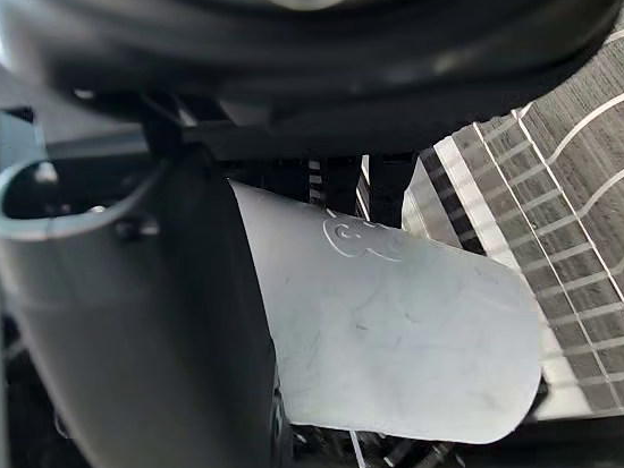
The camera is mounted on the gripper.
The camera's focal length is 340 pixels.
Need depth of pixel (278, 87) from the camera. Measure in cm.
Around 4.8 centimetres.

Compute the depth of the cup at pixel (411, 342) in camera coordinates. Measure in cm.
The depth is 9.2 centimetres.

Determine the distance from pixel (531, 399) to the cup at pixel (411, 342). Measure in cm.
The distance is about 4.2 centimetres.

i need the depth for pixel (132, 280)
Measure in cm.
I'd say 4.4 centimetres.

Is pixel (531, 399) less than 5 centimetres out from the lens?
Nope.

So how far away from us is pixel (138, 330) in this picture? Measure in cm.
The depth is 4.6 centimetres.

